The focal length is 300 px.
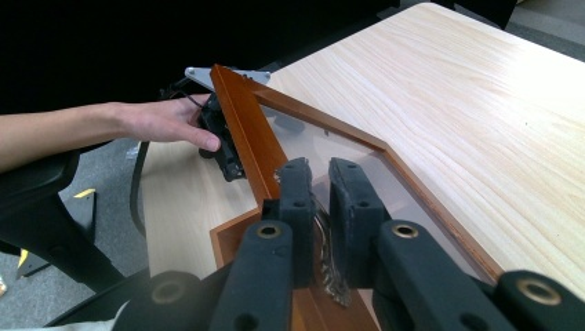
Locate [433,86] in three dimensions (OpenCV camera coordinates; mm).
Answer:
(203, -113, 428)

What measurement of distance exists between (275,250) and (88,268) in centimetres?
58.1

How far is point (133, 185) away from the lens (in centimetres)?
46.1

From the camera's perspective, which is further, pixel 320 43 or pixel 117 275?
pixel 320 43

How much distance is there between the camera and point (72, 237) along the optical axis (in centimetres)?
45.7

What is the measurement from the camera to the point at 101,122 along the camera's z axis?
354 mm

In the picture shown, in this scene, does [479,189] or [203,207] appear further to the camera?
[203,207]

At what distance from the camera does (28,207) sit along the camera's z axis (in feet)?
1.269

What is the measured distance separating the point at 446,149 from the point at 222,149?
263 mm

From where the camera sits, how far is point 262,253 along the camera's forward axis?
6.3cm

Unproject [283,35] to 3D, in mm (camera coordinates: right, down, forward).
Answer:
(-23, -348, 800)

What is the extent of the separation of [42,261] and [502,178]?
1.707 metres

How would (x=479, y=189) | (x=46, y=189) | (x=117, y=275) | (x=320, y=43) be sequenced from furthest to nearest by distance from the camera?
(x=320, y=43), (x=117, y=275), (x=46, y=189), (x=479, y=189)

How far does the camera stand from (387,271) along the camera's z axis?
0.231ft

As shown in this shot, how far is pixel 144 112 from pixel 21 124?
0.147m

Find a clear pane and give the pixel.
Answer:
[345,148]

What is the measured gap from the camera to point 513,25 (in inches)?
58.75

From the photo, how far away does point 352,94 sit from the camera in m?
0.461
